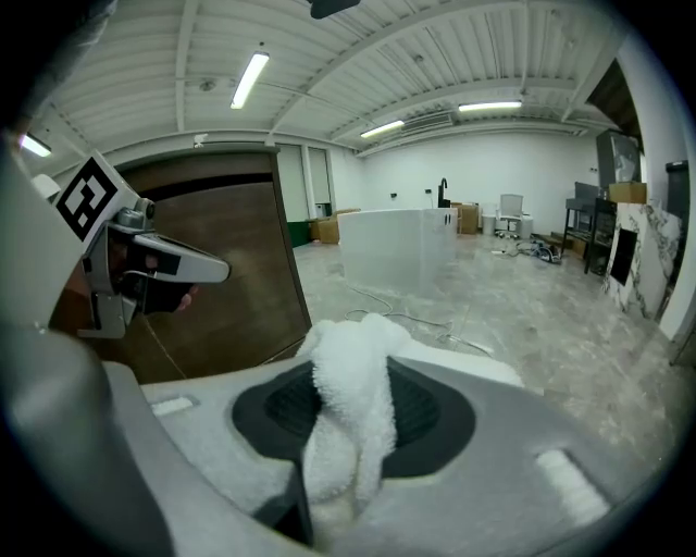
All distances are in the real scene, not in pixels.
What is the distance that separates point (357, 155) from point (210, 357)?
19.961 ft

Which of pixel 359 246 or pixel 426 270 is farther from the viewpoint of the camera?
pixel 359 246

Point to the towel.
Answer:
[351, 374]

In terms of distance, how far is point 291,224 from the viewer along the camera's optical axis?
3298mm

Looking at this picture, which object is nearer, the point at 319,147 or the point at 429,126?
the point at 429,126

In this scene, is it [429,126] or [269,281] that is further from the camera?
[429,126]

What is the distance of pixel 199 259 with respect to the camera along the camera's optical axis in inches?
5.03

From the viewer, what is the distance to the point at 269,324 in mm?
412

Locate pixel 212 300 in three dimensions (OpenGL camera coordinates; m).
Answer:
(-0.313, -0.061, -0.302)

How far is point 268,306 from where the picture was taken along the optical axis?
0.403 m

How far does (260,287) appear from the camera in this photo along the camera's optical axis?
1.251 ft

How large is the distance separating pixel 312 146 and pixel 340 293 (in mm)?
4537

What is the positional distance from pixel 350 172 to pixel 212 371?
19.004ft

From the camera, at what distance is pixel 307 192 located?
4101 millimetres

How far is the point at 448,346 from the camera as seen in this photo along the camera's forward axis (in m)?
0.633

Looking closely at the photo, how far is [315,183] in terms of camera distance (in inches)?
169.64

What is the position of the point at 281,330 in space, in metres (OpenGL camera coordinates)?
(-0.206, -0.162, -0.439)

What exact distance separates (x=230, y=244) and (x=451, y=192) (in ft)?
16.282
